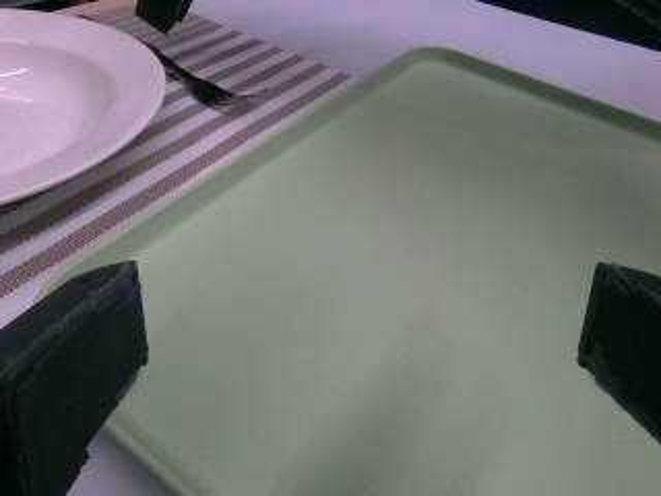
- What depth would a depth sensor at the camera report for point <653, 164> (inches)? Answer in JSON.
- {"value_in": 12.4}
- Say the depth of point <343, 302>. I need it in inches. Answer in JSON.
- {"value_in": 7.9}
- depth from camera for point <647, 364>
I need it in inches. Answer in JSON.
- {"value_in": 2.9}
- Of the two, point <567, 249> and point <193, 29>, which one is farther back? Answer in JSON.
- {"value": "point <193, 29>"}
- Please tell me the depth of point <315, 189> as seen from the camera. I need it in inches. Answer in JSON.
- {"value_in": 9.9}
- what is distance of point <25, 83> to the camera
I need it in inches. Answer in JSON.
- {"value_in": 11.0}
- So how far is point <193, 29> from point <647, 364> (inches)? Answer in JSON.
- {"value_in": 16.5}
